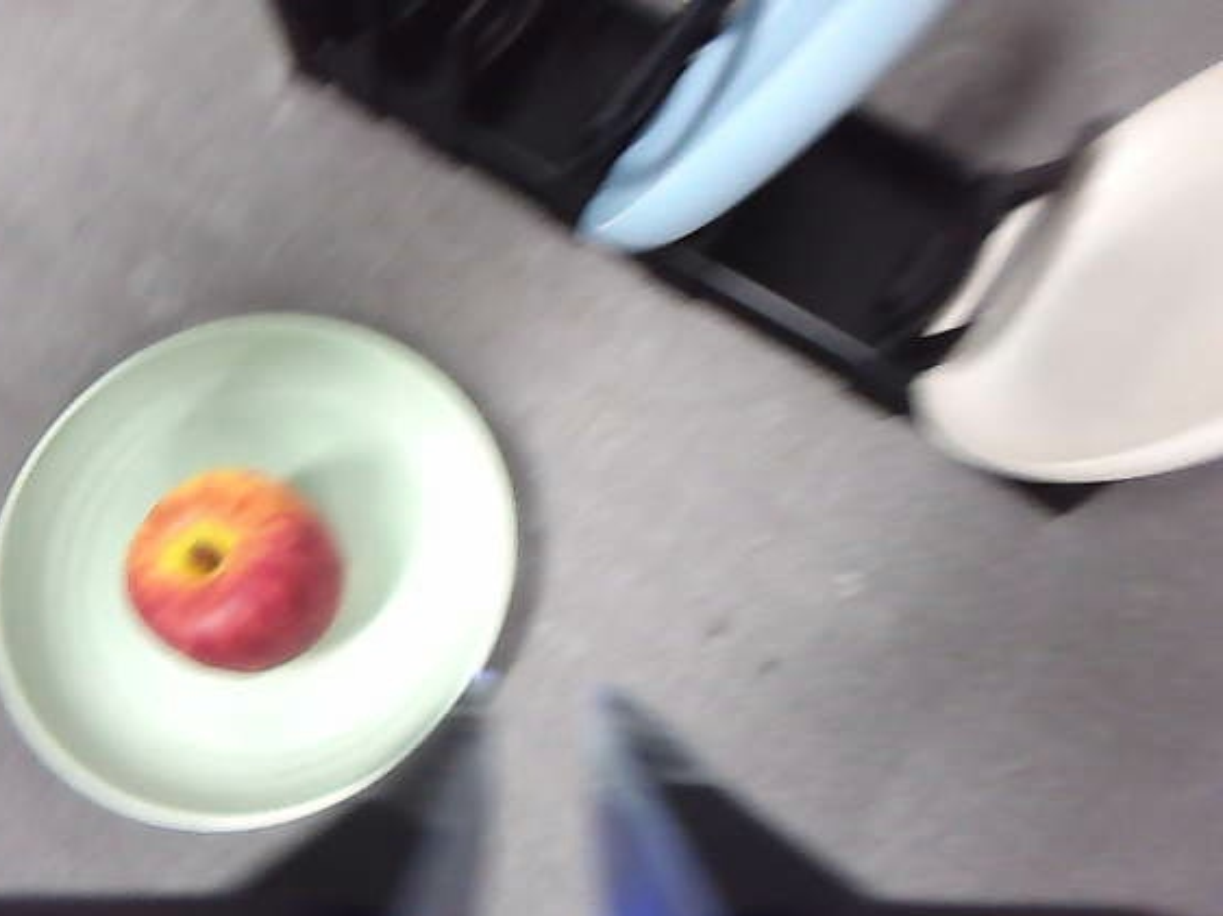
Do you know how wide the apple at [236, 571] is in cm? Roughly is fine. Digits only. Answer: 7
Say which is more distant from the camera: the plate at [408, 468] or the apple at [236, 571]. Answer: plate
